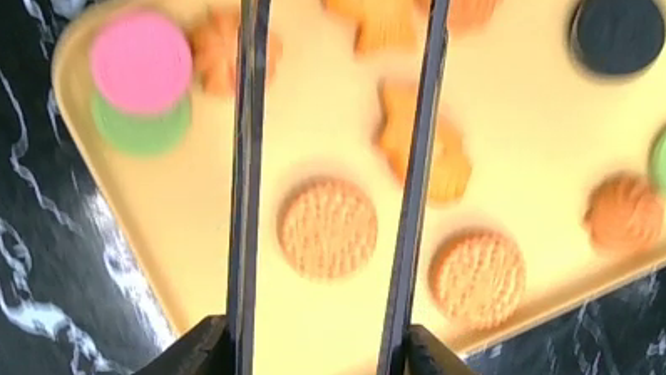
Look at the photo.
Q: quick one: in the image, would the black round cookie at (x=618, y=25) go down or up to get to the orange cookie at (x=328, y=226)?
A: down
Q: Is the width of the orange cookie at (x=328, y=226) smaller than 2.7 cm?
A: nope
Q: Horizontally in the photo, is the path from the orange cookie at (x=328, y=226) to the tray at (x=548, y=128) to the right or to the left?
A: right
